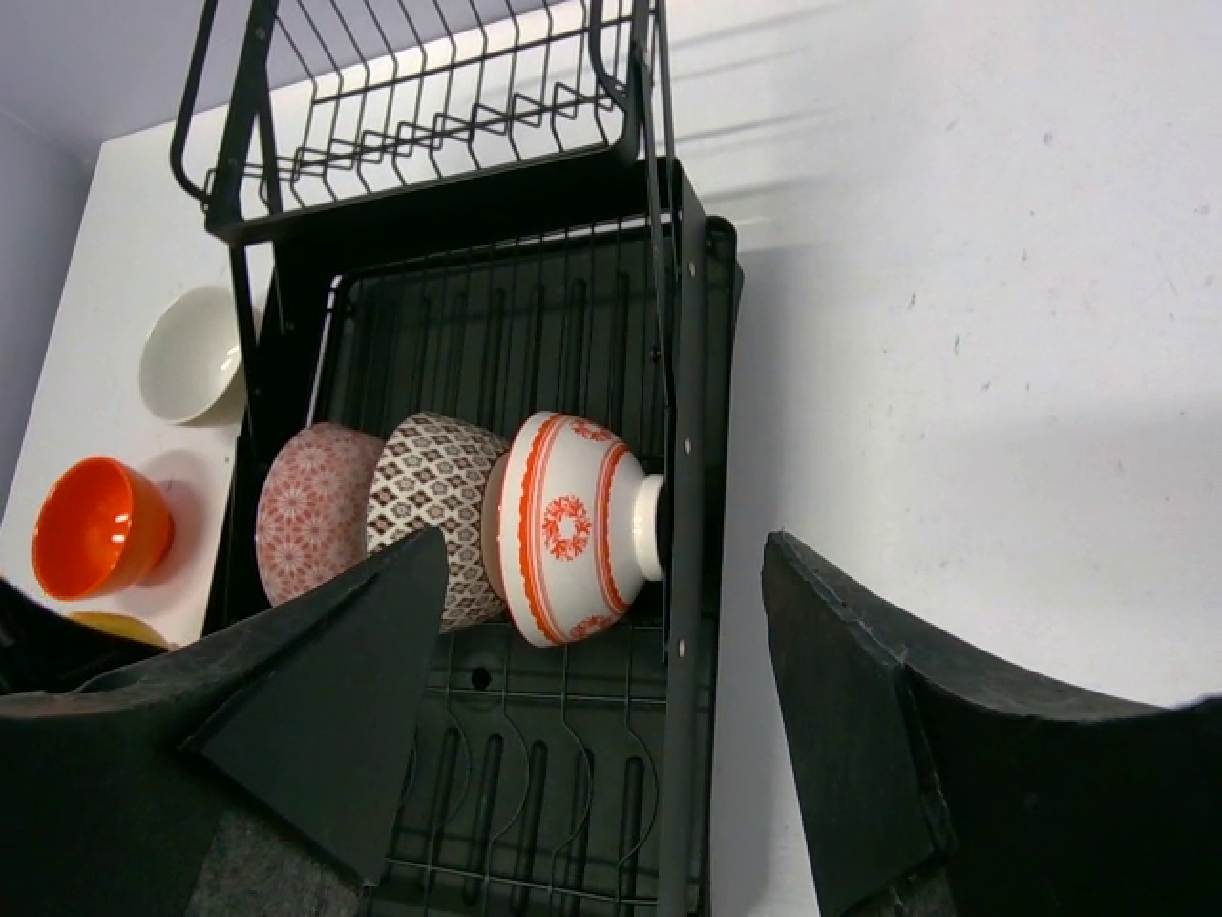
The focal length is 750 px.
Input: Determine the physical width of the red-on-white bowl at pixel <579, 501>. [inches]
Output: 2.7
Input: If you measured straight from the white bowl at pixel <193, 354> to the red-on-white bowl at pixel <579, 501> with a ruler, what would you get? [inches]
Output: 17.7
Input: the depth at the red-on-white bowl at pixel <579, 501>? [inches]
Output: 12.7
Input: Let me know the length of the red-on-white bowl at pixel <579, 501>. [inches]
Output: 4.0
